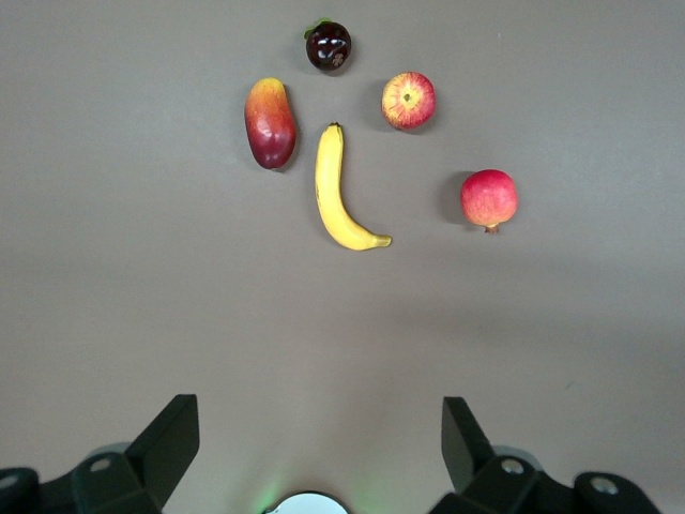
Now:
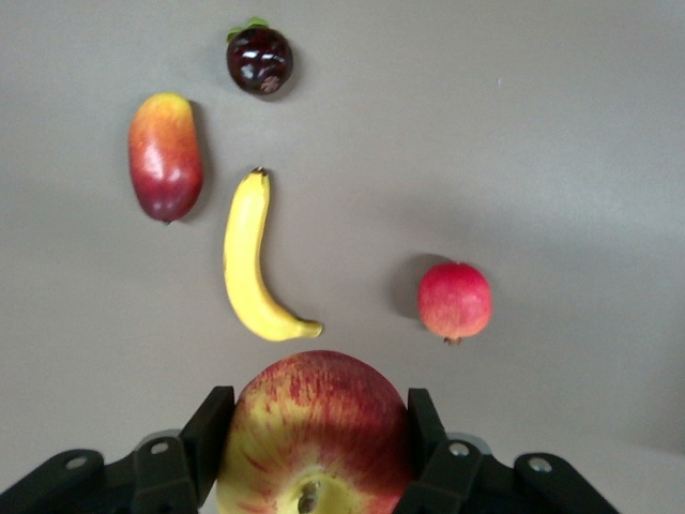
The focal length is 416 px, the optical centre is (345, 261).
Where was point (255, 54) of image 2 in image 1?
[325, 40]
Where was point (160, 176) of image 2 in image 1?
[268, 134]
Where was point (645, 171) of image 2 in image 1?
[624, 83]
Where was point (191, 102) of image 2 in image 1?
[282, 83]
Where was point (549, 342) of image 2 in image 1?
[570, 230]
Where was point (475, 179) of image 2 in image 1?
[492, 109]
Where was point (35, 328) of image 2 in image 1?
[182, 267]
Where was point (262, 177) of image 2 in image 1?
[337, 127]
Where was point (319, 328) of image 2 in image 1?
[389, 239]
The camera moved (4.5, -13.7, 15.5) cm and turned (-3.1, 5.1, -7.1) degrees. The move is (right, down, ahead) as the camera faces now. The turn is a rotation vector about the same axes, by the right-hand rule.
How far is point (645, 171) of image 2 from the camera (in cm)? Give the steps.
In image 1: (624, 83)
Lens distortion: small
Without the rotation = (624, 83) rotated by (3.1, -5.1, 7.1) degrees = (599, 99)
Disparity in y = 99 - 171 = -72 px
Pixels from centre = 99 - 261 = -162 px
Depth = (focal length × move down - pixels from centre × move ahead) / disparity = (416 × (-13.7) - (-162) × 15.5) / (-72) = (-5699.2 - (-2511)) / (-72) = -3188.2 / (-72) = 44.3 cm
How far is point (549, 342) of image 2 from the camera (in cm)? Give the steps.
In image 1: (570, 230)
Lens distortion: small
Without the rotation = (570, 230) rotated by (3.1, -5.1, 7.1) degrees = (528, 234)
Disparity in y = 234 - 342 = -108 px
Pixels from centre = 234 - 261 = -27 px
Depth = (focal length × move down - pixels from centre × move ahead) / disparity = (416 × (-13.7) - (-27) × 15.5) / (-108) = (-5699.2 - (-418.5)) / (-108) = -5280.7 / (-108) = 48.9 cm
